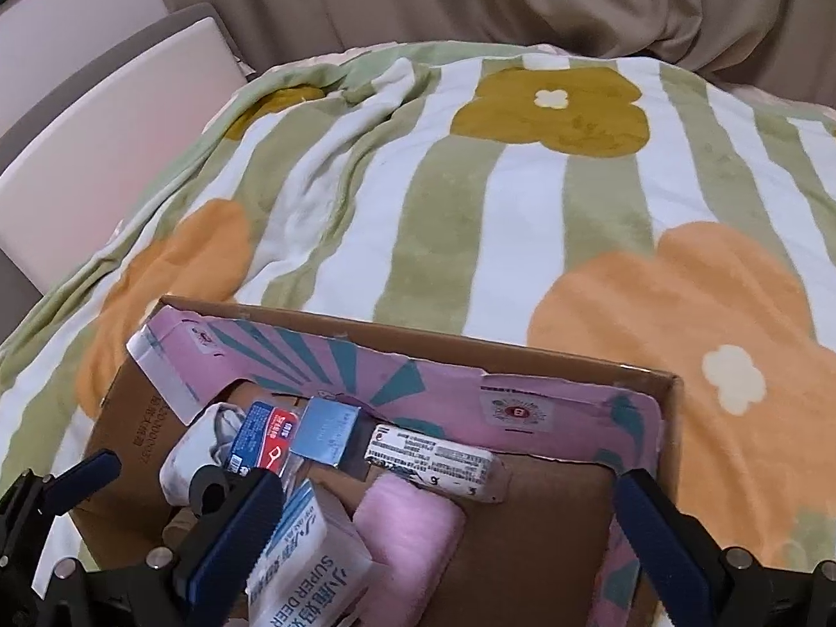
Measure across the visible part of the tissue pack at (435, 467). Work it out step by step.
Real span ≈ 2.5 cm
Edge pixels: (430, 490), (443, 439)
Apparent span = √((443 − 430)² + (490 − 439)²) = 53 px
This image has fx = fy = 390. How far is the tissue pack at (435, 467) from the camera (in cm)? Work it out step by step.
Depth = focal length × real span ÷ apparent span = 390 × 2.5 ÷ 53 = 18.4 cm
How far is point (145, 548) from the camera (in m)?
0.20
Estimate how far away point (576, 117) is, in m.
0.39
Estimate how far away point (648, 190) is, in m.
0.30
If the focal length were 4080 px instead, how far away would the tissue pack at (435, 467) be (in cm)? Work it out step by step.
Depth = focal length × real span ÷ apparent span = 4080 × 2.5 ÷ 53 = 192.5 cm
